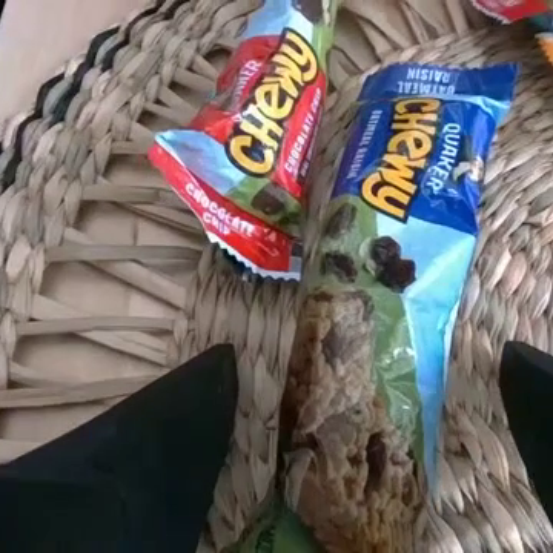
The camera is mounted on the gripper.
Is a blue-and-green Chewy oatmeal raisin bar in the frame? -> yes
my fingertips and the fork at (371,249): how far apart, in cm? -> not in this picture
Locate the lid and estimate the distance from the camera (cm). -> no lid in view
